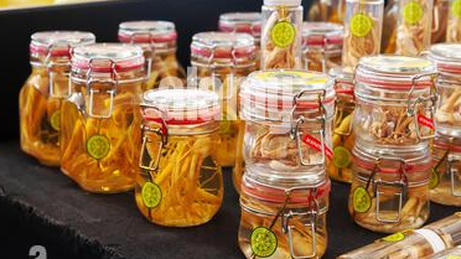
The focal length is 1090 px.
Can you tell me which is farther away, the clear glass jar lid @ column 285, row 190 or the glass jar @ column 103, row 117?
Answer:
glass jar
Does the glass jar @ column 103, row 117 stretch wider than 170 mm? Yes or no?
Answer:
No
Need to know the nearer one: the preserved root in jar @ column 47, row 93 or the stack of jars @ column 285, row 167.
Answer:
stack of jars
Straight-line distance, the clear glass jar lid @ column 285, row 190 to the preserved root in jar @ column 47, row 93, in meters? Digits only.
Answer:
0.361
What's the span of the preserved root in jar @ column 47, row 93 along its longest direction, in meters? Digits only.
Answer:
0.140
